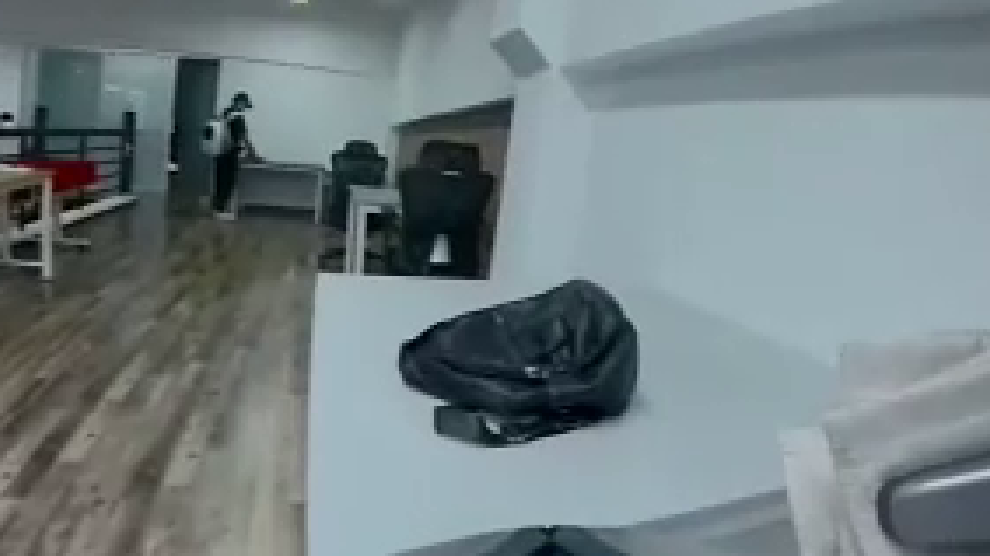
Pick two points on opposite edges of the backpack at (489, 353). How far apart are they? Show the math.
True span ≈ 33.6 cm
Edges: (400, 353), (638, 353)
Span in the image = 638 − 400 = 238 px
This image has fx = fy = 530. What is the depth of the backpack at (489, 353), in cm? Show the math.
Depth = focal length × true span ÷ span in the image = 530 × 33.6 ÷ 238 = 74.8 cm
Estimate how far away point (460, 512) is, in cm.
47.1
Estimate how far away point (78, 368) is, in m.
1.908
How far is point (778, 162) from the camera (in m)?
1.218
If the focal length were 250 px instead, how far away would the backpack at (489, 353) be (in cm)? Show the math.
Depth = focal length × true span ÷ span in the image = 250 × 33.6 ÷ 238 = 35.3 cm
